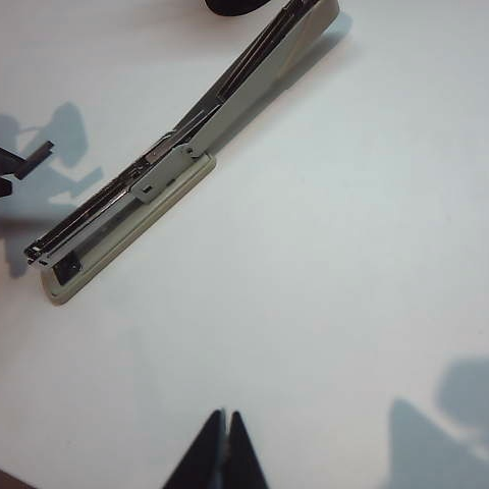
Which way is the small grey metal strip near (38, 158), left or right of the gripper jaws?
left
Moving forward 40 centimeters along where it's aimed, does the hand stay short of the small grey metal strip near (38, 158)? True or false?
false
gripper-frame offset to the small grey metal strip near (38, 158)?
left by 17.4 centimeters, then down by 5.0 centimeters, then forward by 27.2 centimeters
